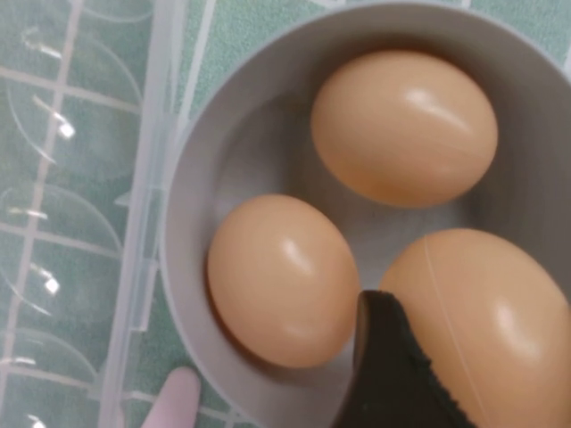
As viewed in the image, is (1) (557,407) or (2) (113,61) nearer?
(1) (557,407)

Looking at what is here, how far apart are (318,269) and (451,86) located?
0.061 m

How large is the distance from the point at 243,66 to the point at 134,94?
7.4cm

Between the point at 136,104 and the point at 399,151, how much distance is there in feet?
0.309

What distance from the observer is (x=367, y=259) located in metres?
0.193

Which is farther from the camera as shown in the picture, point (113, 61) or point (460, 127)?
point (113, 61)

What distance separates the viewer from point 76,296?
189mm

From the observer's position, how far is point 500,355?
0.360ft

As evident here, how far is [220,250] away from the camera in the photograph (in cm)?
14.8

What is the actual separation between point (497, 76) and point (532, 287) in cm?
6.1

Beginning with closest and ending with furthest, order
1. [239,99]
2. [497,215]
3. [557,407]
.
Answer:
1. [557,407]
2. [239,99]
3. [497,215]

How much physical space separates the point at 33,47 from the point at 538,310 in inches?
6.61

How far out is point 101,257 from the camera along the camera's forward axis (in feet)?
0.619

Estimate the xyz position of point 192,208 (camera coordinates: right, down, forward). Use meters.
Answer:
(-0.027, -0.003, 0.151)

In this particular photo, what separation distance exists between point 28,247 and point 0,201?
1.8 cm

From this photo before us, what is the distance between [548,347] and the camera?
0.370 ft

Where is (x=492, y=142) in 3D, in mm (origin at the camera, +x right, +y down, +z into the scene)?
(55, -21, 146)

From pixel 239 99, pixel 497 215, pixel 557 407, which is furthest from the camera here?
pixel 497 215

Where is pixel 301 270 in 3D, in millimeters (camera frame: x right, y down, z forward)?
(4, 13, 141)

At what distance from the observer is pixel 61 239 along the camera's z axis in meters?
0.187

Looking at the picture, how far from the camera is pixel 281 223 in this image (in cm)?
14.9

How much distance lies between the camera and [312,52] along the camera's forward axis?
142 millimetres
